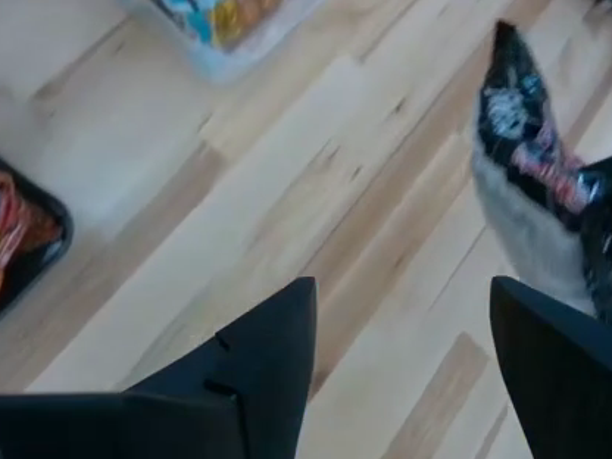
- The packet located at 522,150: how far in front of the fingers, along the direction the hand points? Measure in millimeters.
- 113 millimeters.
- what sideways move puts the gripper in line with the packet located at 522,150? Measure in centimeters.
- Right by 6.2 centimeters.
